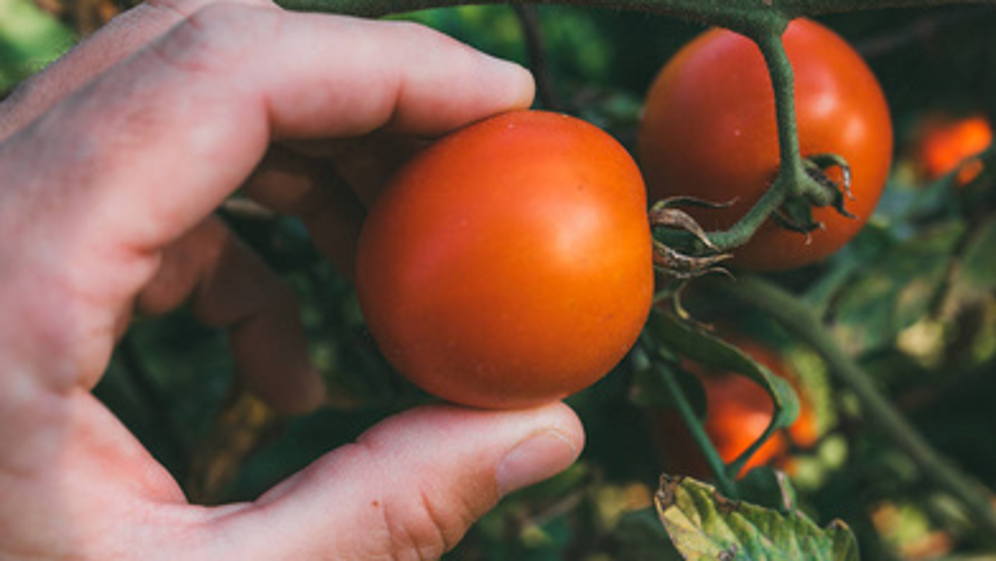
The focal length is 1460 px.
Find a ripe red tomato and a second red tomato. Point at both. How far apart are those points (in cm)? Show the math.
Ripe red tomato: pixel (508, 261), depth: about 25.1 cm
Second red tomato: pixel (742, 136), depth: about 28.2 cm
Difference in the image plane: about 5.0 cm
Depth difference = 28.2 - 25.1 = 3.1 cm
Total distance = sqrt(difference in the image plane^2 + depth difference^2) = sqrt(5.0^2 + 3.1^2) = 5.9 cm
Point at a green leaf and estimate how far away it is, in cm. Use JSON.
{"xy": [760, 554], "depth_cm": 27.2}
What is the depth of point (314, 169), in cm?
31.8
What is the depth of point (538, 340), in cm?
25.2
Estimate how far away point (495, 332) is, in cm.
25.2
